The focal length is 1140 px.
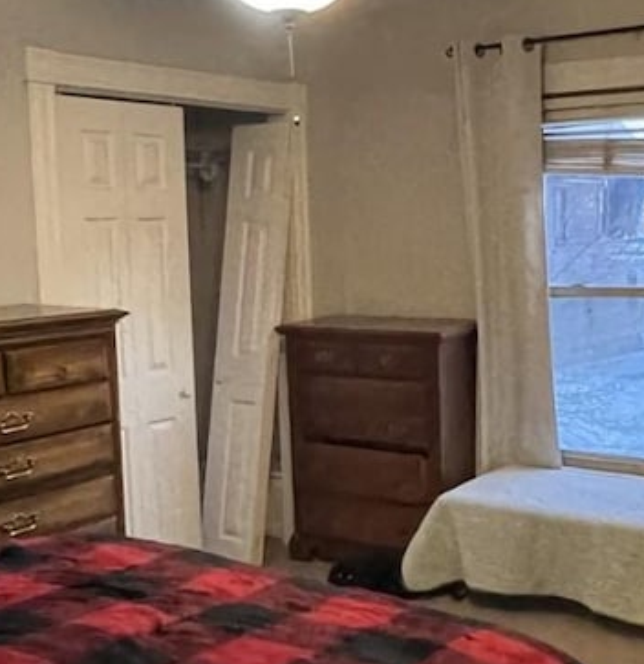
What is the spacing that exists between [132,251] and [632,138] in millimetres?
1999

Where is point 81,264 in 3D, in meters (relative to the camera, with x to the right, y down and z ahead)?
(-0.87, -0.24, 4.26)

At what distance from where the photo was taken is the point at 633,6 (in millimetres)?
4324

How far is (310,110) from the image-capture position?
204 inches

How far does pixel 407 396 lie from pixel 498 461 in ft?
1.59

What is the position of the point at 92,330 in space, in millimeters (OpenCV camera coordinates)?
(-717, -4, 3649)

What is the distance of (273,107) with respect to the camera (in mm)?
5030

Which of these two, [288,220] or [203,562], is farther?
[288,220]

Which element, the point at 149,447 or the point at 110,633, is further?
the point at 149,447

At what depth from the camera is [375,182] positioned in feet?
16.7

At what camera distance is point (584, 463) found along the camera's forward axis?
4.70 m

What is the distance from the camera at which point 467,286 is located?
16.0ft

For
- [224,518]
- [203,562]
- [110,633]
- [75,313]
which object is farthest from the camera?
[224,518]

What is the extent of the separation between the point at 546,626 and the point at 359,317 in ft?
5.63

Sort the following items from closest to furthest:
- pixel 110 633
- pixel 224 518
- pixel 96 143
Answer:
pixel 110 633 < pixel 96 143 < pixel 224 518

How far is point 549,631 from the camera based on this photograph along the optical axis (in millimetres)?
3970

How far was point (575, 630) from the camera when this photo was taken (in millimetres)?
3978

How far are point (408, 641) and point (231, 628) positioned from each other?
1.08 ft

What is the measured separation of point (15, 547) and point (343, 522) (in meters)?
2.38

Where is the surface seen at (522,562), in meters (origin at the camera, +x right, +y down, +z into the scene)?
(0.74, 0.85, 4.11)

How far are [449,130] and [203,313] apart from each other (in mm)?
1539

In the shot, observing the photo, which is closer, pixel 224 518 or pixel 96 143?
pixel 96 143

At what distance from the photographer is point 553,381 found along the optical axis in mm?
4647
